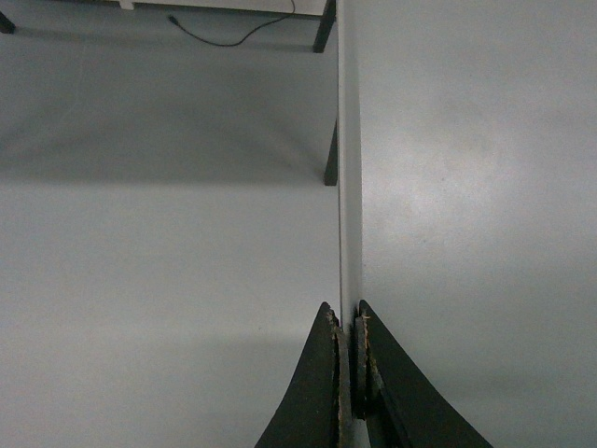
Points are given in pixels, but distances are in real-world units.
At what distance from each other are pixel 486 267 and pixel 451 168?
1.29 inches

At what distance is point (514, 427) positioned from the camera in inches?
4.15

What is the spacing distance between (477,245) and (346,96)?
0.199ft

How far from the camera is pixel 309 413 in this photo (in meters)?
0.064

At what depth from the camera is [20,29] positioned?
47.40 inches

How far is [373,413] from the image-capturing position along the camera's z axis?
0.258 ft

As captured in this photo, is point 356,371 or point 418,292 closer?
point 356,371

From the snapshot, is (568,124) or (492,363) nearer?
(492,363)

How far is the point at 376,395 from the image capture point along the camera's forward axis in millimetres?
75

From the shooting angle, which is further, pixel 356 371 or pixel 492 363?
pixel 492 363

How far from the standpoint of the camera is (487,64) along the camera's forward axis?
0.132m

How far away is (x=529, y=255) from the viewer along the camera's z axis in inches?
4.70

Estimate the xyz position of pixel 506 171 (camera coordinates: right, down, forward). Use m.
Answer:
(0.066, -0.020, 0.125)

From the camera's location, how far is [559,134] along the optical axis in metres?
0.132

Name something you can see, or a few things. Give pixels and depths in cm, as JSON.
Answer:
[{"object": "silver tray", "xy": [466, 187], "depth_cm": 12.0}]

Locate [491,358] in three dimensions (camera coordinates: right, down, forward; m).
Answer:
(0.053, 0.037, 0.108)

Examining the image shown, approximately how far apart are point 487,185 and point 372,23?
66 mm

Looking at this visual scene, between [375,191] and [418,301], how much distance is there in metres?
0.035
